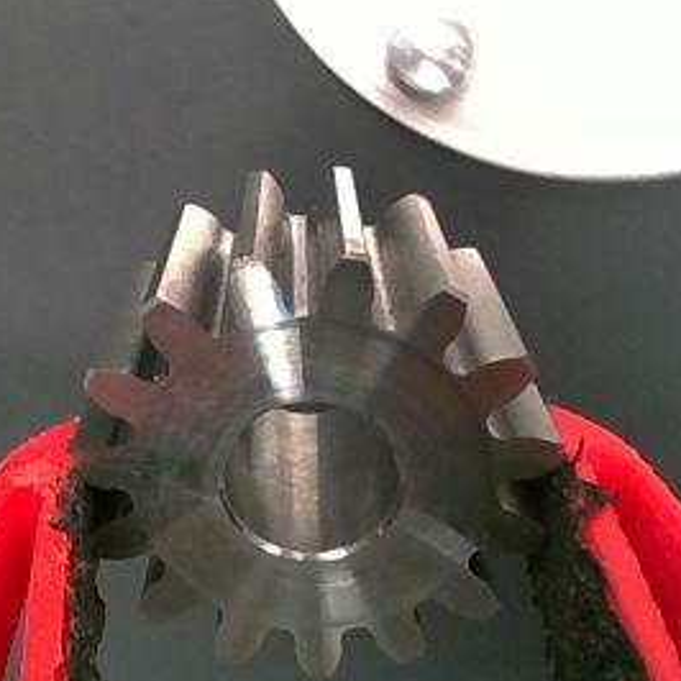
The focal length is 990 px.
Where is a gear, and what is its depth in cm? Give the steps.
Location: (318, 426)
Endpoints: (197, 208), (412, 656)
Span in pixels = sqrt((412 - 197)^2 + (656 - 208)^2) = 497 px
True span: about 4.6 cm
Distance from the camera = focal length * true span / span in pixels = 990 * 4.6 / 497 = 9.2 cm
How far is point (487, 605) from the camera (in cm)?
8.8
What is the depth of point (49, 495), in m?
0.08
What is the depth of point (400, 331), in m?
0.08
